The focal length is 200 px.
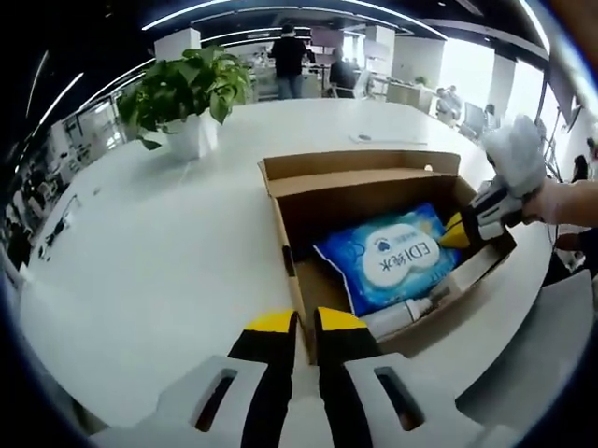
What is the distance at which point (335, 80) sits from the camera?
2.225 metres

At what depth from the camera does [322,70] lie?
2.520 meters

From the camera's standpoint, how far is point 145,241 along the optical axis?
26.3cm

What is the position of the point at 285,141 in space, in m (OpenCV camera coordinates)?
(-0.055, -0.216, 0.497)

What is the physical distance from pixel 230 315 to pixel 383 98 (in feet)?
16.214

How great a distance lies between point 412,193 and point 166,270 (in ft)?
1.203

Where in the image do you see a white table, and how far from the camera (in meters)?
(149, 261), 0.235 meters

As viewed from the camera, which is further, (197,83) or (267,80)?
(267,80)

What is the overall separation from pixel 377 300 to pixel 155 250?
0.329 m

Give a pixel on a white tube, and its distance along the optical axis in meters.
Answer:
(402, 313), 0.168 meters

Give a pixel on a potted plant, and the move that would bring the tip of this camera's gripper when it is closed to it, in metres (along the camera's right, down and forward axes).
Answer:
(182,93), offset (-0.257, -0.320, 0.163)

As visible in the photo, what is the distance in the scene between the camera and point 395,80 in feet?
9.182

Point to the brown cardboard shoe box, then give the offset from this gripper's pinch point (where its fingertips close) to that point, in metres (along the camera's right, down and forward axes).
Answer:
[355,168], offset (0.099, -0.155, 0.242)

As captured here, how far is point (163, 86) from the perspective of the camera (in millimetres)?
254

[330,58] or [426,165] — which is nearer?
[426,165]

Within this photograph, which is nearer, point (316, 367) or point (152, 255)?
point (316, 367)

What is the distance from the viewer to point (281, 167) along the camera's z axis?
1.096 ft

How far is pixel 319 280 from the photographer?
0.226m

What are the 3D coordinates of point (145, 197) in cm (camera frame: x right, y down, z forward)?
(-38.0, -5.8, 34.9)

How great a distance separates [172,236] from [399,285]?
1.105 feet

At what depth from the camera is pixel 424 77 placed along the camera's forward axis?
3068 mm
